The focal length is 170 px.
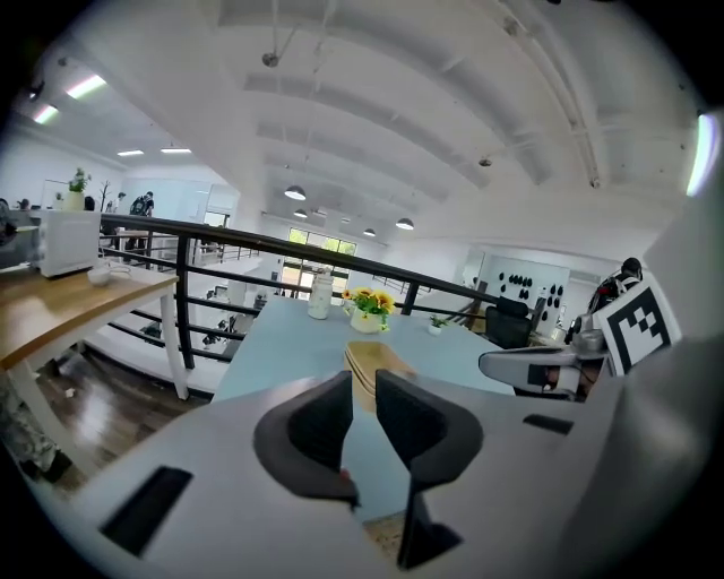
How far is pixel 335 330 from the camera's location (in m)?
0.58

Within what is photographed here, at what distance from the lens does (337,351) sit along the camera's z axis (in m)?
0.46

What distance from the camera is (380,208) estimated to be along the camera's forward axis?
5.58 meters

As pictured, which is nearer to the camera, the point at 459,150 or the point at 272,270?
the point at 459,150

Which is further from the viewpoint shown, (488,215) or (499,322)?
(488,215)

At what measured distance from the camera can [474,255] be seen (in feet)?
15.60

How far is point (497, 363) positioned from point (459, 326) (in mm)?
1100

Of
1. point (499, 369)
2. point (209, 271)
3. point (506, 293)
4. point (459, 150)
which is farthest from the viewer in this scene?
point (506, 293)

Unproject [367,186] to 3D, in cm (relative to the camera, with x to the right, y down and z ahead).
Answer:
(17.9, -302.8, 454.5)

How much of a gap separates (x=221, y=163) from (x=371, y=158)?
331.1 cm

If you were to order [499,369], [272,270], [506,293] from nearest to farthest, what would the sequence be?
[499,369] → [506,293] → [272,270]

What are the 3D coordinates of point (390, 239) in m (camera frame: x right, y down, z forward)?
(1.166, -1.993, 6.501)

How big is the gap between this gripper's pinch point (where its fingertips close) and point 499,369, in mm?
143

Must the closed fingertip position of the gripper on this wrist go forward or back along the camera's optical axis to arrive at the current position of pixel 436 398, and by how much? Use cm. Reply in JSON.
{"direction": "back", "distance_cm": 4.2}

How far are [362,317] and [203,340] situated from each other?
10.940ft

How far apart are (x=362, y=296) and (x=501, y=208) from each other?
4627mm

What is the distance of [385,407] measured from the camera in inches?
3.78

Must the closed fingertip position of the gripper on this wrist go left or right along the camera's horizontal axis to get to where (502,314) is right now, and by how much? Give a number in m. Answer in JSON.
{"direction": "right", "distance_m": 1.413}

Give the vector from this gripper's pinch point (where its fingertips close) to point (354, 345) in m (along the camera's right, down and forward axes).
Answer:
(-0.023, 0.077, 0.283)

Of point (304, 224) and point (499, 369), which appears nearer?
point (499, 369)

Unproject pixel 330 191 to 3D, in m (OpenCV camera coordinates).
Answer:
(-0.946, -3.114, 4.956)

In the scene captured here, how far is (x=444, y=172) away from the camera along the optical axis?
11.201 feet

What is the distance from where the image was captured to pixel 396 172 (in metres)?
3.84

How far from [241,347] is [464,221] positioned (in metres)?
5.28

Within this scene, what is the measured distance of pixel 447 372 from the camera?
46.8cm

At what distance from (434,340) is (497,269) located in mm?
5391

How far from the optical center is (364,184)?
14.807ft
